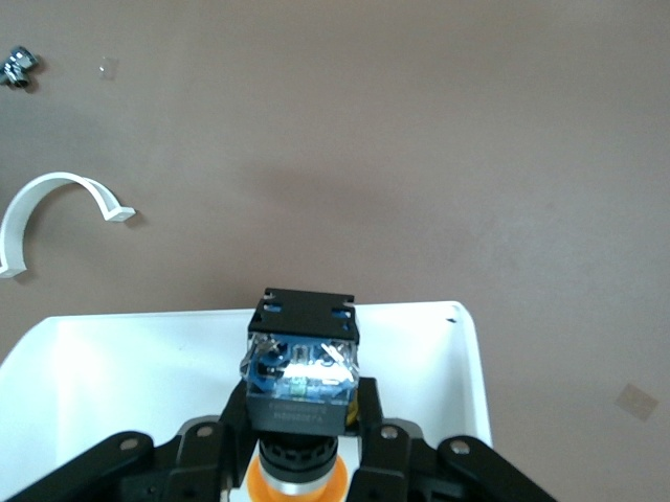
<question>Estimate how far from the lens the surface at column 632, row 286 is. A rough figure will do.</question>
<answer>About 38 cm.</answer>
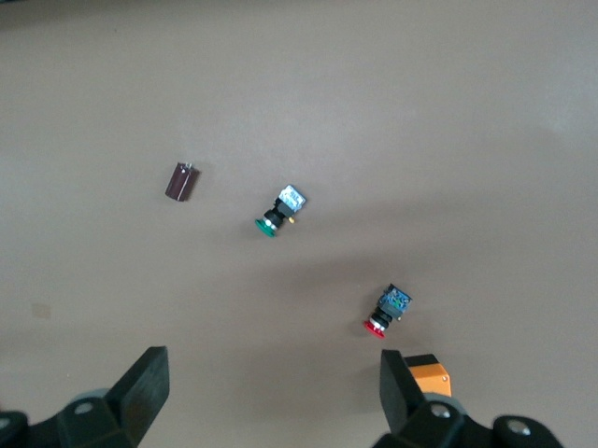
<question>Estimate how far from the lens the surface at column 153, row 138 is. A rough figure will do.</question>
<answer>About 53 cm.</answer>
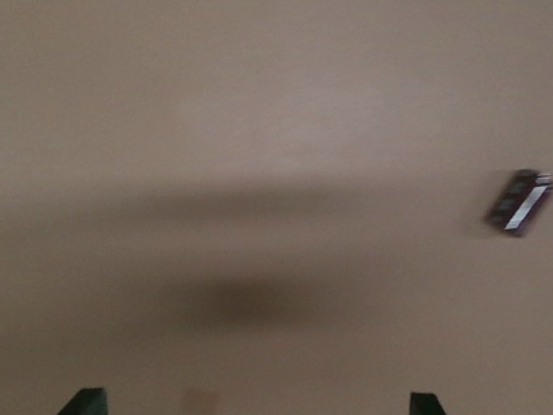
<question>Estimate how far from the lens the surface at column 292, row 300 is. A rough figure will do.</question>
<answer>About 44 cm.</answer>
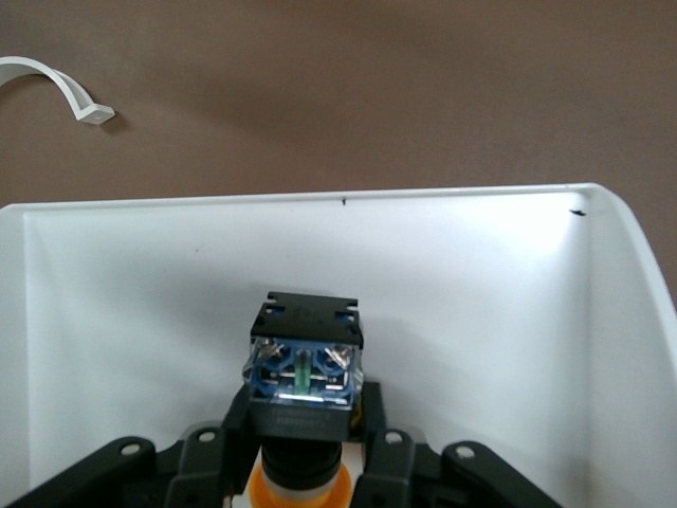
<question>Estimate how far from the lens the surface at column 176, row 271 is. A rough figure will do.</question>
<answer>About 19 cm.</answer>
